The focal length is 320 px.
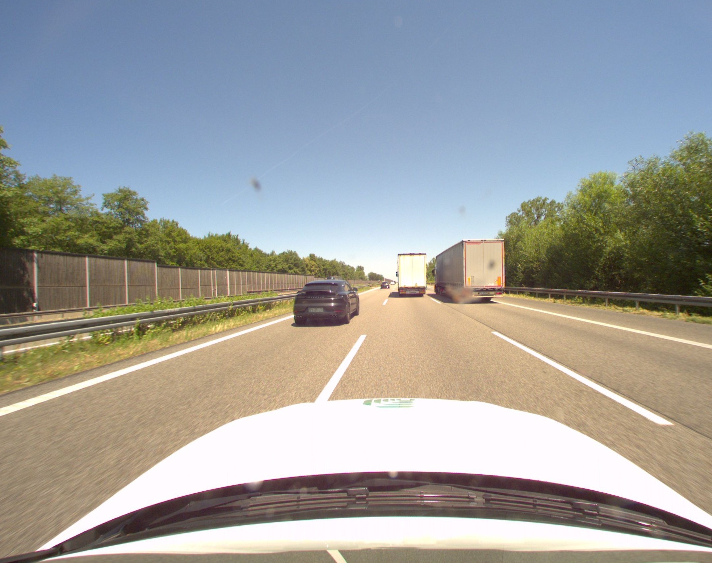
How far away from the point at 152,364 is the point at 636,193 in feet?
65.6

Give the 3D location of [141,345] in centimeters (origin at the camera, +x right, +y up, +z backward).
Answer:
(-542, -160, -875)

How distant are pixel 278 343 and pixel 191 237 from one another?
4817cm

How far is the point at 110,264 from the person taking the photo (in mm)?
33219

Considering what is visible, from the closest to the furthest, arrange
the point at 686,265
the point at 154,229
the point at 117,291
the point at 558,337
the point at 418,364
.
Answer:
the point at 418,364 → the point at 558,337 → the point at 686,265 → the point at 117,291 → the point at 154,229

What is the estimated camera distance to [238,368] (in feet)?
20.2

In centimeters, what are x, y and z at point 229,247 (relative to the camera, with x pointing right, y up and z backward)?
(-2108, 573, -5613)

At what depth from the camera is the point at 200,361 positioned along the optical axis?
266 inches

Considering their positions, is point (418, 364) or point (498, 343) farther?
point (498, 343)

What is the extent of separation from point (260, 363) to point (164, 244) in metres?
45.8

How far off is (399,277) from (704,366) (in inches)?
905

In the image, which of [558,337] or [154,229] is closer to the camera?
[558,337]

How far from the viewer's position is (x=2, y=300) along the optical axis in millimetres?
24923

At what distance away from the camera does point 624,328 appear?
838 cm

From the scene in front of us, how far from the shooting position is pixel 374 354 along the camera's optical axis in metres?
6.64

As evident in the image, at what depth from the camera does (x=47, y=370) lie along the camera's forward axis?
6566mm

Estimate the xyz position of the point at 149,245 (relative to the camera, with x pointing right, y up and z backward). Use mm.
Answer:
(-23165, 4057, -38573)

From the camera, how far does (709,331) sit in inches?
294

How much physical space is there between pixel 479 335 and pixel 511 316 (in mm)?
4860

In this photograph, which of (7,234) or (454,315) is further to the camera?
(7,234)

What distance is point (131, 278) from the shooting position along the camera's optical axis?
35.7 metres

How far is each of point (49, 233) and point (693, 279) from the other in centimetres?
4779

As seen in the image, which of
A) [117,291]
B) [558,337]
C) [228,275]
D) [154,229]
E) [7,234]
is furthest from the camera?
[228,275]
